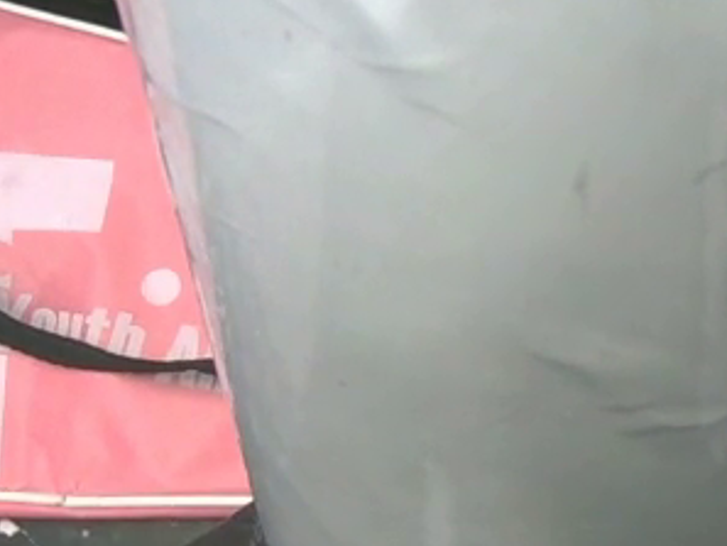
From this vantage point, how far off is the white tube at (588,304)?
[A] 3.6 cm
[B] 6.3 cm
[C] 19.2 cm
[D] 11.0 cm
[B] 6.3 cm
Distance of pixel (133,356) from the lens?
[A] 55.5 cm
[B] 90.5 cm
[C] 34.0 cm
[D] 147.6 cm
[C] 34.0 cm
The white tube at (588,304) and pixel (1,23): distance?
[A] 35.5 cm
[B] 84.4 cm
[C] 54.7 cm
[A] 35.5 cm
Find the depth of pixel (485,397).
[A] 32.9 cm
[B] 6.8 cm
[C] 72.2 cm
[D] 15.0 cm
[B] 6.8 cm
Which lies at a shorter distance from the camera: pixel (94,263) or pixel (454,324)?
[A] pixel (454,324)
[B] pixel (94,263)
[A] pixel (454,324)
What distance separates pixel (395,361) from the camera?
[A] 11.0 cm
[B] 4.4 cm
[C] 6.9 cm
[C] 6.9 cm
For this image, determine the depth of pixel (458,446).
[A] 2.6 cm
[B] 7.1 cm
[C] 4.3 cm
[B] 7.1 cm
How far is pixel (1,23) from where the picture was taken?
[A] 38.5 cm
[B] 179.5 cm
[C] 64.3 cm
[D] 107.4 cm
[A] 38.5 cm
